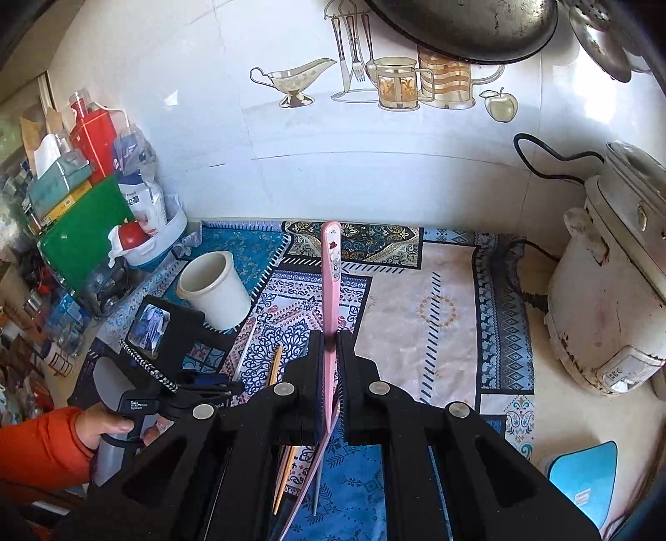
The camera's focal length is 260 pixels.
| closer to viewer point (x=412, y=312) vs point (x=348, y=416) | Point (x=348, y=416) |
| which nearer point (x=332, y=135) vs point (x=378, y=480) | Point (x=378, y=480) |
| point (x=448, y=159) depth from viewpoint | 300 mm |
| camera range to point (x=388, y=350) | 312 mm |
